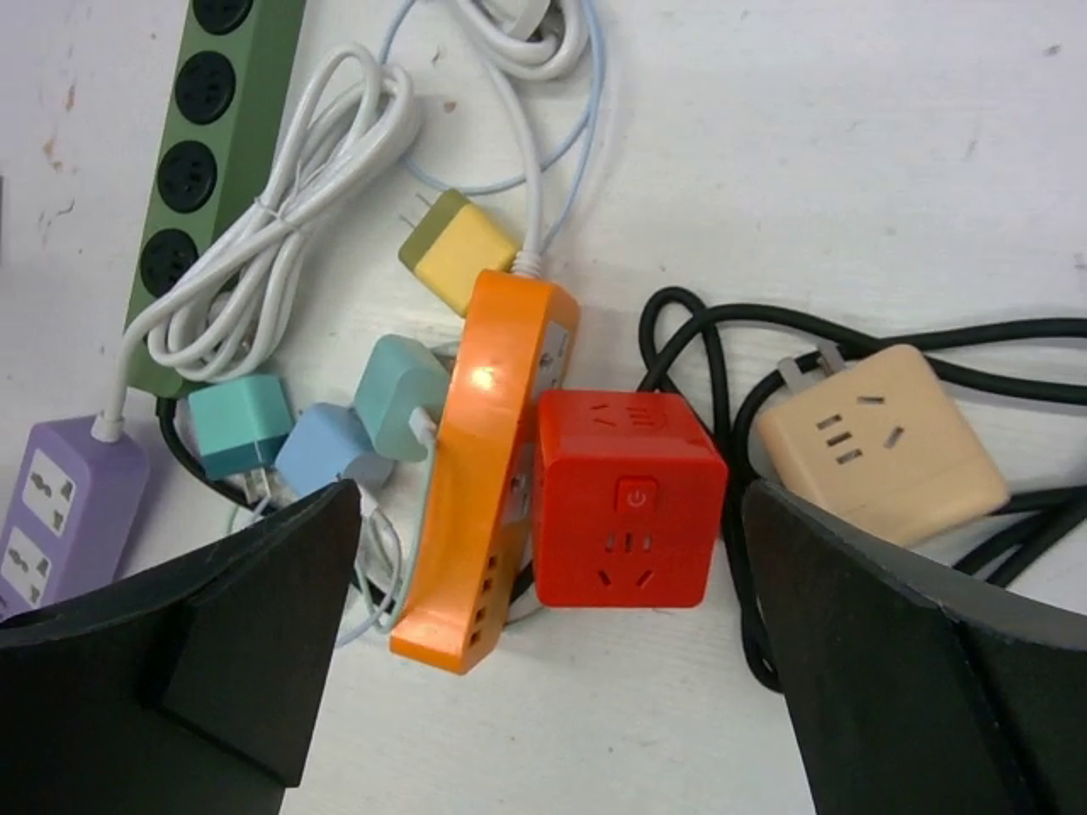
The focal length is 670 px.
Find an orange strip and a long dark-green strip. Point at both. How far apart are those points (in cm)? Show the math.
Orange strip: at (484, 477), depth ≈ 25.4 cm
Long dark-green strip: at (213, 153), depth ≈ 32.6 cm
Difference across the image ≈ 20.9 cm
Depth difference = 32.6 - 25.4 = 7.2 cm
Total distance = √(difference across the image² + depth difference²) = √(20.9² + 7.2²) = 22.1 cm
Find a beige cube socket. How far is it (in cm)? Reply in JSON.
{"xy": [875, 442], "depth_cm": 20.8}
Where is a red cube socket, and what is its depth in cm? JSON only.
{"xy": [627, 503], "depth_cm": 21.3}
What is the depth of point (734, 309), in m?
0.267
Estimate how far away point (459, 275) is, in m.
0.289
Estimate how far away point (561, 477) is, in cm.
20.9
